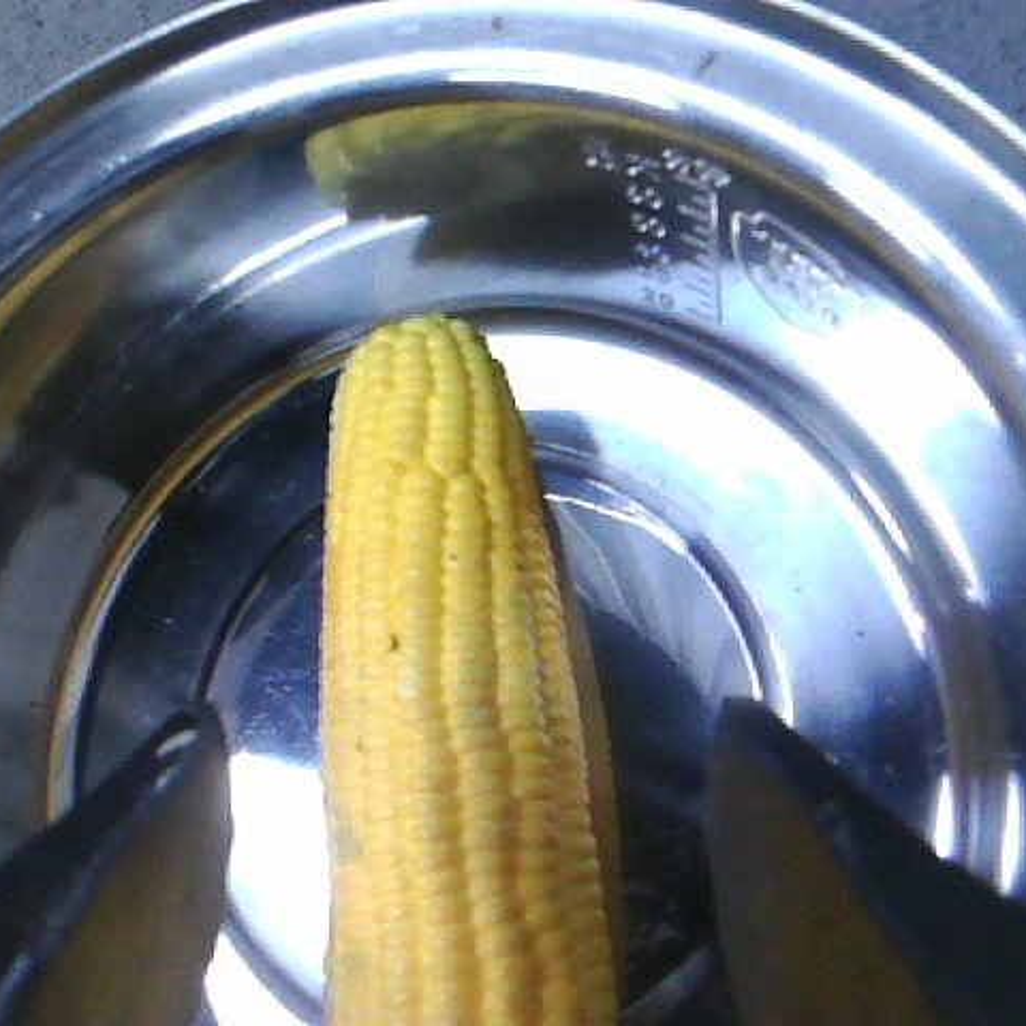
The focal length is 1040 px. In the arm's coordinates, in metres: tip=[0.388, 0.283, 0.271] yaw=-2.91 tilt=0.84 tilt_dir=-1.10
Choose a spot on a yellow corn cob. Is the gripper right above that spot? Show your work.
Yellow corn cob: pixel (445, 704)
Spot straight below the gripper: (548, 829)
Offset right in the image ≈ -0.014 m
Offset up in the image ≈ 0.019 m
Image right, in the arm's axes = (cos(yaw), sin(yaw)) = (cos(-2.91), sin(-2.91)) = (-0.973, -0.230)
Image up, in the arm's axes = (-sin(yaw), cos(yaw)) = (0.230, -0.973)
Move = offset right × image right + offset up × image up = -0.014 × (-0.973, -0.230) + 0.019 × (0.230, -0.973) = (0.018, -0.015) m
New position = tip + move = (0.388, 0.283) + (0.018, -0.015) = (0.406, 0.268) m
Length of the move = √(0.018² + (-0.015)²) = 0.023 m
Lined up (within 0.02 m)? 0.023 ≥ 0.02, so no
